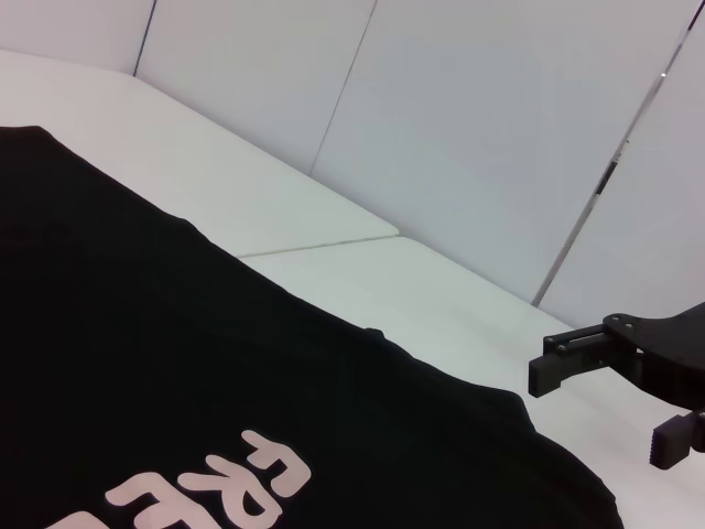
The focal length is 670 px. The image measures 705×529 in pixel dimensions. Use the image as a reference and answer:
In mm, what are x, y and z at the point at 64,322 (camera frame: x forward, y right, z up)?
(407, -169, -32)

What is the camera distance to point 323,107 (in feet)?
3.23

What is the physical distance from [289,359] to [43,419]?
18.0 cm

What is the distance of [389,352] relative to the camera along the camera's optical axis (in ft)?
1.70

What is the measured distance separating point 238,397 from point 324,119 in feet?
2.14

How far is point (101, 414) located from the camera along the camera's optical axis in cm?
34.8

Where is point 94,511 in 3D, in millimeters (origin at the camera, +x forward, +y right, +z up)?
(290, -107, -104)

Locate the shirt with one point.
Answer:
(132, 364)

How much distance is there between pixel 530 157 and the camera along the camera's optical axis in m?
0.86

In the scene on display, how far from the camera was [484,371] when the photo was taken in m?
0.60

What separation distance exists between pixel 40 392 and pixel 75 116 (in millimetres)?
538

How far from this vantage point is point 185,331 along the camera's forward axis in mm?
452

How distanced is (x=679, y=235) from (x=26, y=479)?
2.456 ft

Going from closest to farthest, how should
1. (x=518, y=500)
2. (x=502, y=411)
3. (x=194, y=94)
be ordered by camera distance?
(x=518, y=500), (x=502, y=411), (x=194, y=94)

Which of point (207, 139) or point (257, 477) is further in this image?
point (207, 139)

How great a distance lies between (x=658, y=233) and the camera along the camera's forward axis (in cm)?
81.1

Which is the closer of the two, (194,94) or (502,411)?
(502,411)

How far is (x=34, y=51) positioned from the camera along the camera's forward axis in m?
0.97
